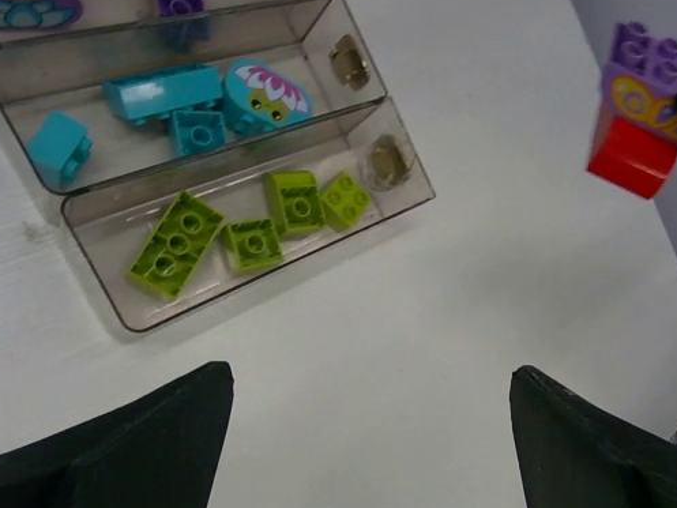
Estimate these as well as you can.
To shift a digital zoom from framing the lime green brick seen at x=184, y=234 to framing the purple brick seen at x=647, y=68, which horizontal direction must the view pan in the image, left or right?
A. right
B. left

A

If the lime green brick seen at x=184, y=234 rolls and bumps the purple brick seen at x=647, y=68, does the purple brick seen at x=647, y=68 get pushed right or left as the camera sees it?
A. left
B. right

B

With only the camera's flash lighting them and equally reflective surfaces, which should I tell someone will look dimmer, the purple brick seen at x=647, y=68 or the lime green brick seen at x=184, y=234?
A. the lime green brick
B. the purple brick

A

